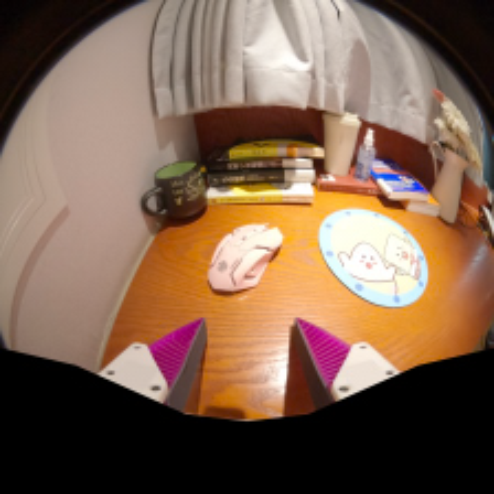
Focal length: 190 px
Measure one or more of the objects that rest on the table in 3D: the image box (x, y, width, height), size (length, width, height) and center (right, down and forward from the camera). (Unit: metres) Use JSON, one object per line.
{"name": "pink computer mouse", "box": [207, 225, 75, 66], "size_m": [0.113, 0.059, 0.040], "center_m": [-0.002, 0.013, 0.252]}

